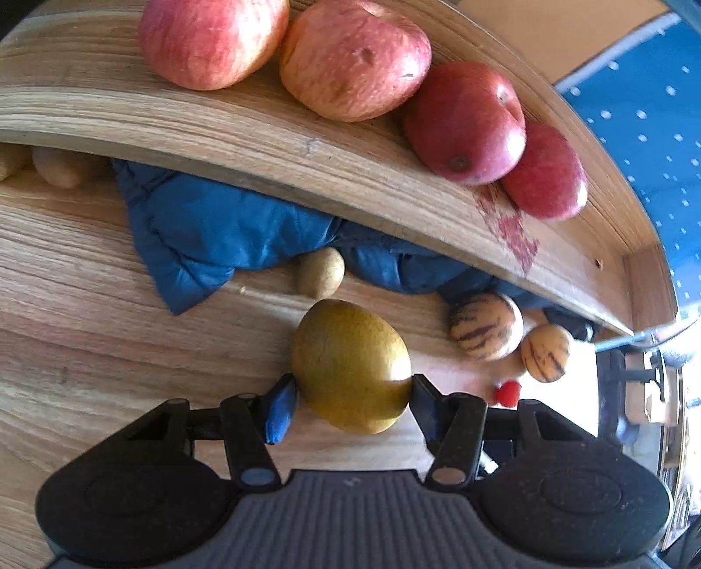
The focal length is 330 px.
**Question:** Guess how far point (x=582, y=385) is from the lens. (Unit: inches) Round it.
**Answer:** 12

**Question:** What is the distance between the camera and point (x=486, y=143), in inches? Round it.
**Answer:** 5

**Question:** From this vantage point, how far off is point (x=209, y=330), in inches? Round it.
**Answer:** 6

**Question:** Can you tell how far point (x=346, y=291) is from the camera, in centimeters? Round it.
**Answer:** 20

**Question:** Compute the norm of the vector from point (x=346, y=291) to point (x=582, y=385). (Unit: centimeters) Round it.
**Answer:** 32

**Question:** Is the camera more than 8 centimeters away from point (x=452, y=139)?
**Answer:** yep

